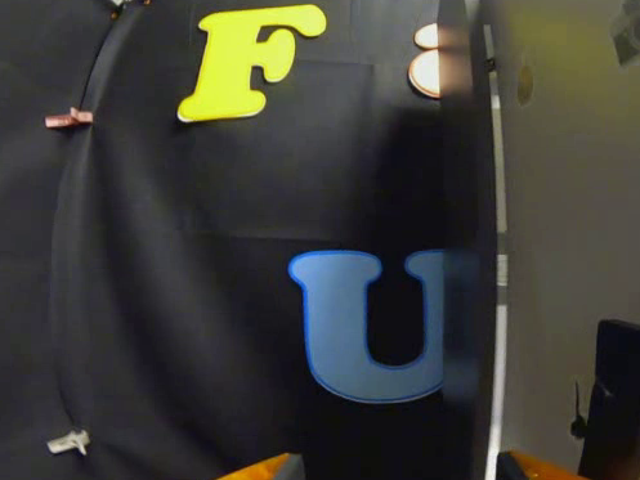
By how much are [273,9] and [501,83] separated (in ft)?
2.200

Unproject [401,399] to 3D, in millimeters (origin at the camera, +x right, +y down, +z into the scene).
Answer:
(128, 304, 633)

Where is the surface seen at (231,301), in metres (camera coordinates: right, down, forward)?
(-0.157, 0.118, 0.696)

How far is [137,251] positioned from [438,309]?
1.795 ft

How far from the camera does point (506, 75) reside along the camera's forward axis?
0.971 ft

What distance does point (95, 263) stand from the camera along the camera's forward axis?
710 mm

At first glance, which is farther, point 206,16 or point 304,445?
point 206,16

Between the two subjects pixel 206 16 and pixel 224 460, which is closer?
pixel 224 460

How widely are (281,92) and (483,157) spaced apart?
0.530 m

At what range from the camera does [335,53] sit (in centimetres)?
72.9

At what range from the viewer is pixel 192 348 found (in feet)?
2.269

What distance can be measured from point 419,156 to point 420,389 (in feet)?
1.475

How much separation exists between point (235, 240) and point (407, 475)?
0.570m

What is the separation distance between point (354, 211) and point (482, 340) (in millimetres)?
414

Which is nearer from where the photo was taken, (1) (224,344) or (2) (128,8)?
(1) (224,344)

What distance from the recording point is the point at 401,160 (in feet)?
2.225

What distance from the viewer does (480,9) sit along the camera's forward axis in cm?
31.3

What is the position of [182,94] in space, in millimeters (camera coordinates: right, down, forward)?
(-291, -332, 760)

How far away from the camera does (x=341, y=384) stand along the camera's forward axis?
0.652 metres

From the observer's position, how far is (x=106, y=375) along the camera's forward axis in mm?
677

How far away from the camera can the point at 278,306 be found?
2.240 ft
